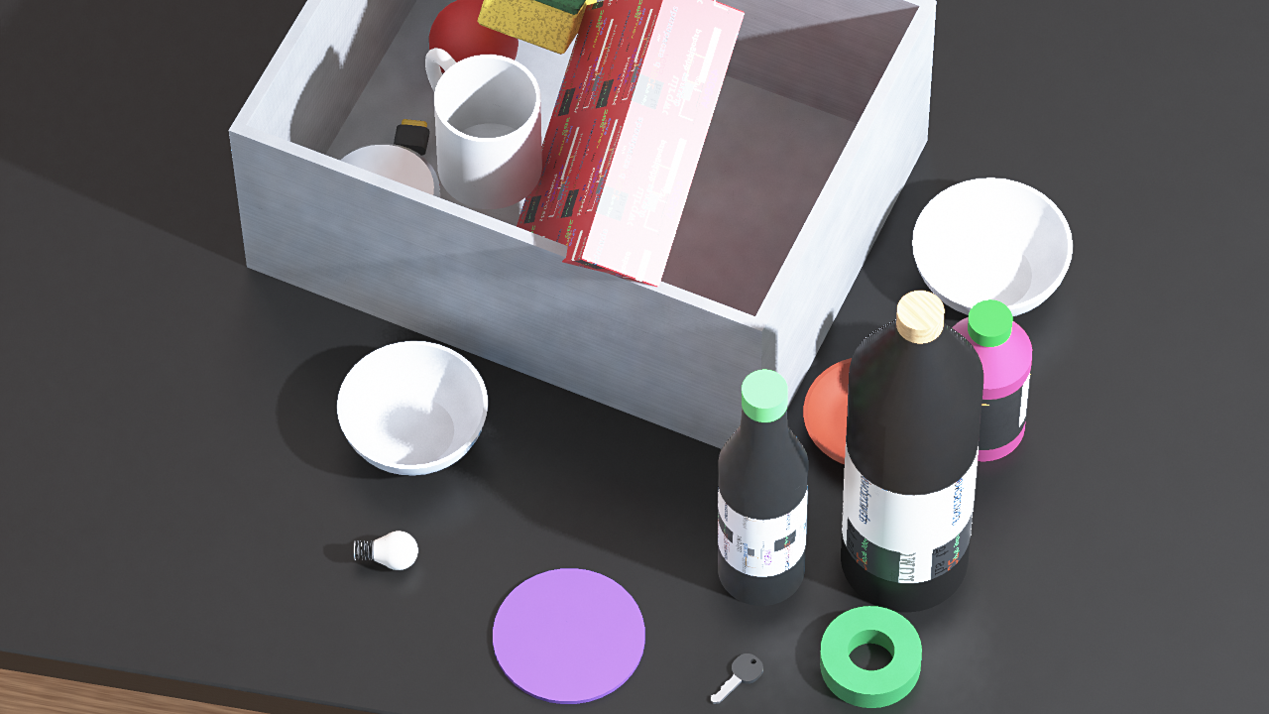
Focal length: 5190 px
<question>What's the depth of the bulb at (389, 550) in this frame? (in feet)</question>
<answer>Roughly 11.6 ft</answer>
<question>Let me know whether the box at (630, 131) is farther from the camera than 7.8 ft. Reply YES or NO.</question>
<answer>YES</answer>
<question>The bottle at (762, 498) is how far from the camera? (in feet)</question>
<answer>Roughly 11.3 ft</answer>
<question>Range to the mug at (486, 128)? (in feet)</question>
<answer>Roughly 11.9 ft</answer>
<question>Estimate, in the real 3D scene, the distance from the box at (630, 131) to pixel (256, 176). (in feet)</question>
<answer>Roughly 0.9 ft</answer>
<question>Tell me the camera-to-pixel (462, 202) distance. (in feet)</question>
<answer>Roughly 11.8 ft</answer>
